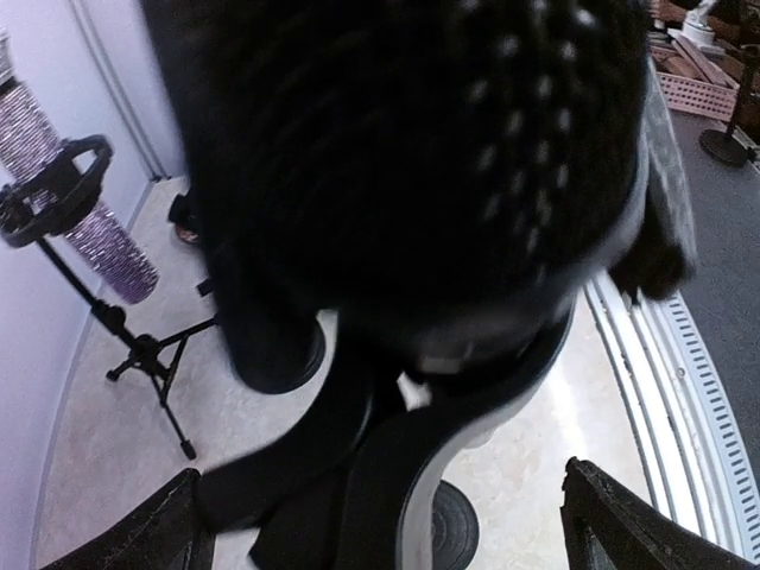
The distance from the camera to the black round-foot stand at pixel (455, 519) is thirty-two centimetres.
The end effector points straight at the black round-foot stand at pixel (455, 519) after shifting six centimetres right and twenty-four centimetres down.
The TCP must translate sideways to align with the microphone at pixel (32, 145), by twenty-one centimetres left.
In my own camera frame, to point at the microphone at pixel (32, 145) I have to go up.
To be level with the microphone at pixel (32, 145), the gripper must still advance thirteen centimetres.
